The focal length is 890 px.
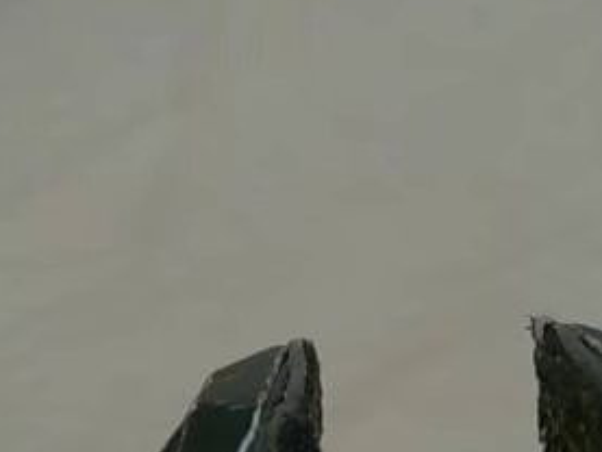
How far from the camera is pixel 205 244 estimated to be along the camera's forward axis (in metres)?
0.530

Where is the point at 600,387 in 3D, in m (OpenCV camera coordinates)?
(0.028, 0.015, 0.082)

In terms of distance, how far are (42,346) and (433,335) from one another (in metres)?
0.219

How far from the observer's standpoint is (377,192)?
1.729 ft

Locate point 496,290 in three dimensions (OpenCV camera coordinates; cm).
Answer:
(10.2, 3.4, 45.7)

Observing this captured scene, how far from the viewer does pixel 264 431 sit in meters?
0.078

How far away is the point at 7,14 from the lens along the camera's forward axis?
2.603 ft

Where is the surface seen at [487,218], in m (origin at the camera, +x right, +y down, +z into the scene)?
(0.105, -0.004, 0.493)

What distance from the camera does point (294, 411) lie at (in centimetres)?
8.5

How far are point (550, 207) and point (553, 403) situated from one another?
40.2 centimetres

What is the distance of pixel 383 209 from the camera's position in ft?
1.692

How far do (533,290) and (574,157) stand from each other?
0.332 ft

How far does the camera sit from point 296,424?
0.085 metres

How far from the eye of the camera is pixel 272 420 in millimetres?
80

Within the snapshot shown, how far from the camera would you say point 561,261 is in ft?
1.507
